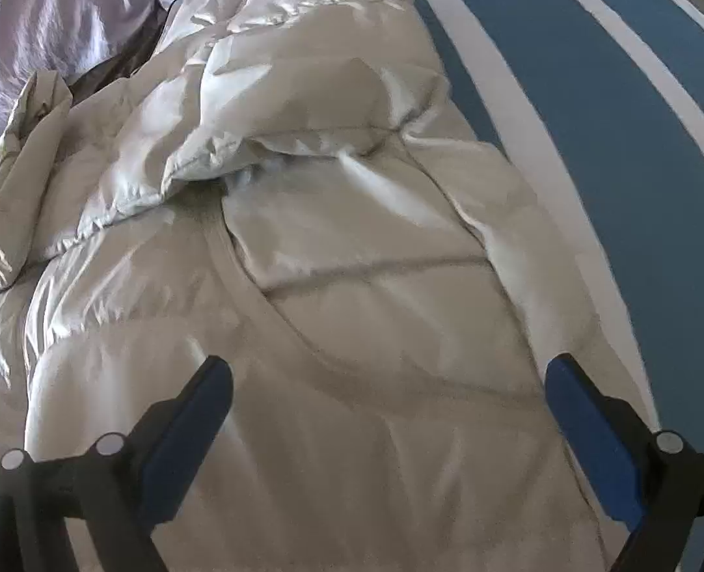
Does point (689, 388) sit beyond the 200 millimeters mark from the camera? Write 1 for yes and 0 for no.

0

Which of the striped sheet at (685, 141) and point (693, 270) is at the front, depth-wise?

Point (693, 270).

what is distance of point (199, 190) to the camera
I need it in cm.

19.1 centimeters.

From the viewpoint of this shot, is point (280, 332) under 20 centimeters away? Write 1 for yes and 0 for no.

1

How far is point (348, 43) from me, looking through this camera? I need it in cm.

16.4 centimeters.

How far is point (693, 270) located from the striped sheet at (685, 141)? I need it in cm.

9.0 centimeters.

